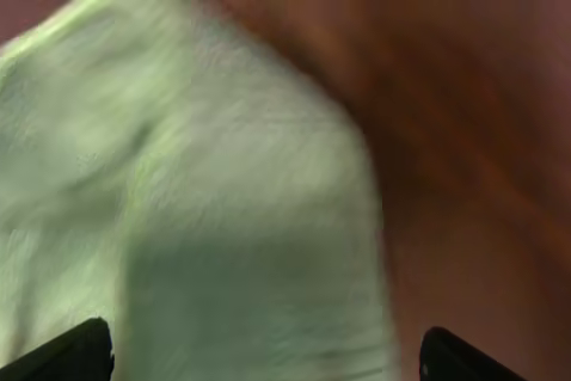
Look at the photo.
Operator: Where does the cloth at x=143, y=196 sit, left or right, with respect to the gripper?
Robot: left
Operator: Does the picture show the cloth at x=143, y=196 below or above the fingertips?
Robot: above
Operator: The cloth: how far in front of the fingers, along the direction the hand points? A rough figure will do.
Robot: roughly 6 centimeters
